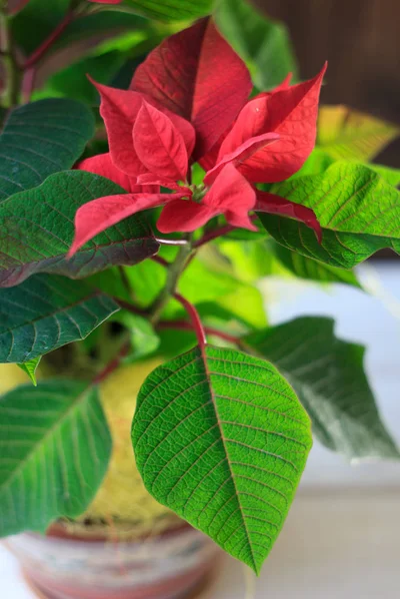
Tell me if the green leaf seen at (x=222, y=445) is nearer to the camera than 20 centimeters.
no
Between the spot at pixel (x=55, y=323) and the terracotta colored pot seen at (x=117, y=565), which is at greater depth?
The terracotta colored pot seen at (x=117, y=565) is further away.
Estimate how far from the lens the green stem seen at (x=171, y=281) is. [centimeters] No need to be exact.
53 centimeters, roughly.
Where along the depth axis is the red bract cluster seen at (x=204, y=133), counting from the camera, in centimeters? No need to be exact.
About 48 centimeters.
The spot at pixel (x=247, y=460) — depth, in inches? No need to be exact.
About 18 inches.
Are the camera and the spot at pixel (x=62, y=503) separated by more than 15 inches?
yes
